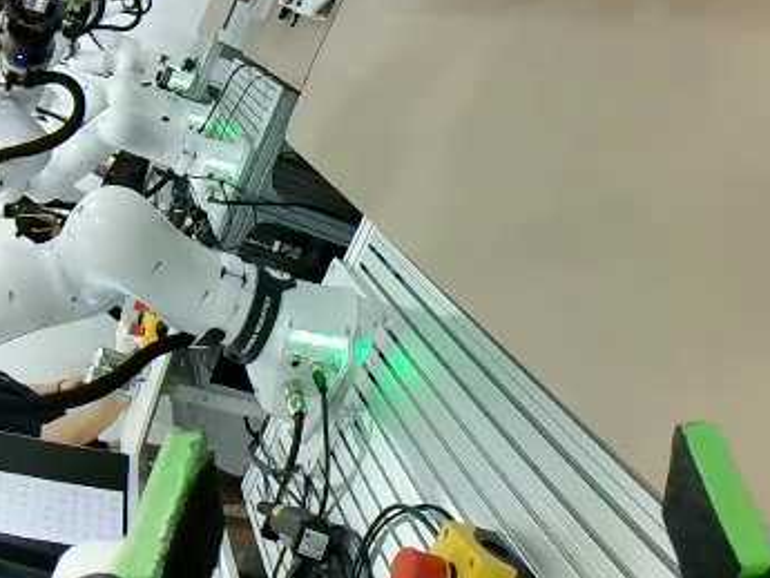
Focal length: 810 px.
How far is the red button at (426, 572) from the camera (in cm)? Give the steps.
True size ≈ 5.0 cm
Endpoints: (391, 572), (454, 572)
Size in pixels = 454 − 391 = 63 px
Depth = focal length × true size / size in pixels = 810 × 5.0 / 63 = 64.3 cm
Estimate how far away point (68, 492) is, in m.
1.15
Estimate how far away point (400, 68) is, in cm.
83.6
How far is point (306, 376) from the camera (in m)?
1.00
